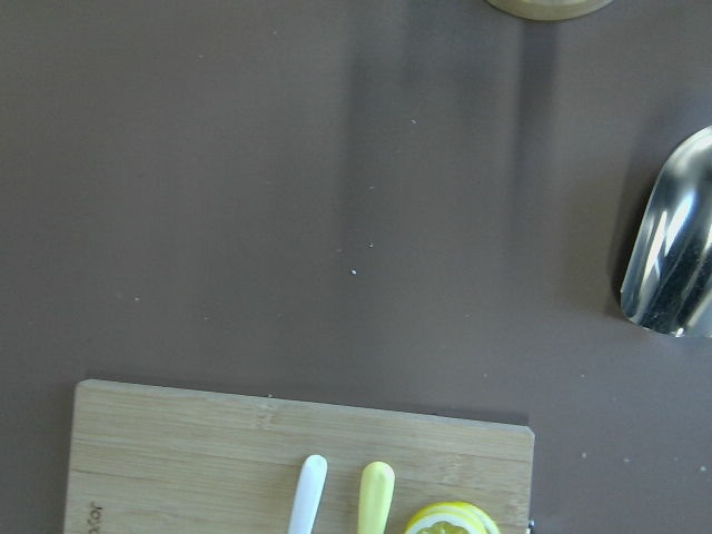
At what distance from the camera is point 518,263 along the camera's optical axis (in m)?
0.368

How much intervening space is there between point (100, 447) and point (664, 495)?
40.1cm

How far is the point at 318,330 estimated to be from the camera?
37.8cm

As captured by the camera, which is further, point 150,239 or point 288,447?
point 150,239

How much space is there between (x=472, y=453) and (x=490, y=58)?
0.920ft

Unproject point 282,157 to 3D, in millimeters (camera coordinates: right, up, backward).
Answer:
(-56, 81, -384)

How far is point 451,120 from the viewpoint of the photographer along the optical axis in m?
0.375

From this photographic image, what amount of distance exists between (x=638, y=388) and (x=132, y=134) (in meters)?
0.414

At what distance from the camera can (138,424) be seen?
0.370 metres

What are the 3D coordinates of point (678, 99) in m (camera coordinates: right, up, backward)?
(0.227, 0.117, -0.362)

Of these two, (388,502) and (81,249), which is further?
(81,249)

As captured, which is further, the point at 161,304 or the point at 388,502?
the point at 161,304

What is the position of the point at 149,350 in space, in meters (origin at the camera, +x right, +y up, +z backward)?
(-0.157, -0.065, -0.388)

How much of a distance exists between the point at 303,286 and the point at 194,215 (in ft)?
0.325

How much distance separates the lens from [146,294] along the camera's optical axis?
1.277ft

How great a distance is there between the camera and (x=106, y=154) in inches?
15.51

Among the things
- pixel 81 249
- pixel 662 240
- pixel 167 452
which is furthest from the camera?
pixel 81 249

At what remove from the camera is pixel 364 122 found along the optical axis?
380 mm

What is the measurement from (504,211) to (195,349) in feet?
0.818

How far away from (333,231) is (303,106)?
0.097 m

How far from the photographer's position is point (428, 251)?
0.374 m

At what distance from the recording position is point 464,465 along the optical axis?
35.1cm

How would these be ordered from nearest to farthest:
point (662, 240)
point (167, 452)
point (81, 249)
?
point (662, 240), point (167, 452), point (81, 249)
